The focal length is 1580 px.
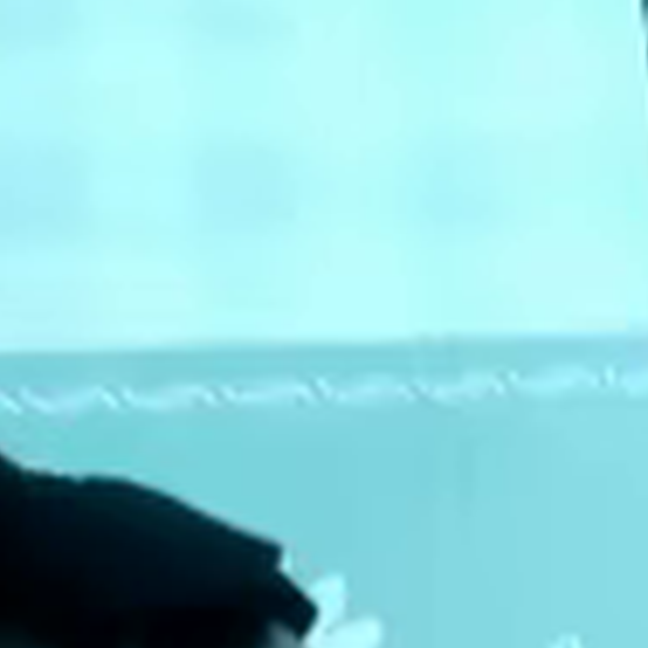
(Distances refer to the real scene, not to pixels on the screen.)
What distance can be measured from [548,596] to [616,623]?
0.03 metres

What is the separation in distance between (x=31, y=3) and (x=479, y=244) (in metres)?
0.20

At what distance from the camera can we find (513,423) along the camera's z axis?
0.60 metres

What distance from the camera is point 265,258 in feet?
1.96

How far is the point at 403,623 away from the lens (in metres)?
0.58

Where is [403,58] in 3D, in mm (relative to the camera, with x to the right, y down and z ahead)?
(31, -104, 626)

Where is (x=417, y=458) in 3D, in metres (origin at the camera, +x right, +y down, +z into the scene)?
(0.033, 0.049, 0.594)

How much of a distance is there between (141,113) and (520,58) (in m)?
0.15

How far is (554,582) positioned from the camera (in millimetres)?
596

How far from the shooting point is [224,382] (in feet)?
1.91

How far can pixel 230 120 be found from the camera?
60.5cm

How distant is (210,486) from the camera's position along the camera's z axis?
574 millimetres

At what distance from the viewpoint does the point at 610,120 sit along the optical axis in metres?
0.64

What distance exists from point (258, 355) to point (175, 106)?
0.10 meters

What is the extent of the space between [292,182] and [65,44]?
4.03 inches

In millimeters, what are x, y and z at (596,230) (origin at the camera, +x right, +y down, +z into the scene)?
(103, -36, 629)

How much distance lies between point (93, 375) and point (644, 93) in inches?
9.74

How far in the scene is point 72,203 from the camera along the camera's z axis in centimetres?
58.5
